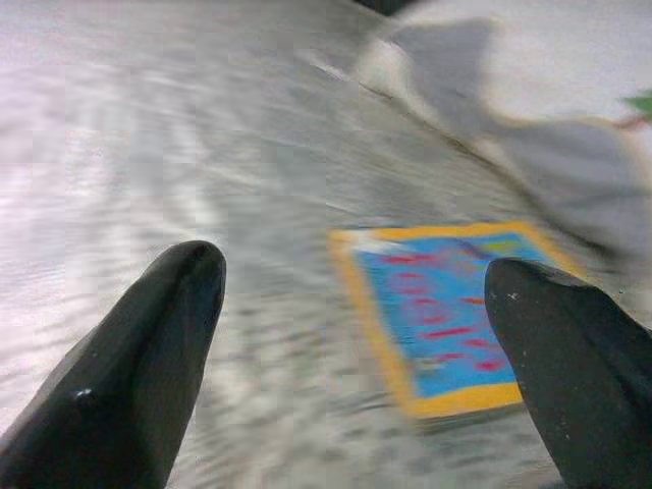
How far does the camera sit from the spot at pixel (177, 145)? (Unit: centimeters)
44.5 centimeters
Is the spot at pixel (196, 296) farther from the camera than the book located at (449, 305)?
No
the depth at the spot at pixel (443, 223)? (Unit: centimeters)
37.4 centimeters
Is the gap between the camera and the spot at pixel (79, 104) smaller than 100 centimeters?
Yes
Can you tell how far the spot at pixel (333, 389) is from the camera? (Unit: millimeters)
225 millimeters
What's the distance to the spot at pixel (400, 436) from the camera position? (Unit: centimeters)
20.7 centimeters
